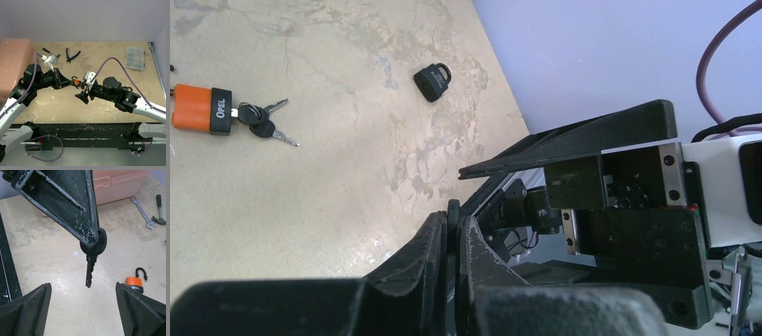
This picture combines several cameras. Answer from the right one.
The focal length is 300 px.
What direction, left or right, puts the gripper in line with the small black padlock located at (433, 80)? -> left
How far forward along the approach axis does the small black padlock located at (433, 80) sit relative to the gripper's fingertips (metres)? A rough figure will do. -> 0.39 m
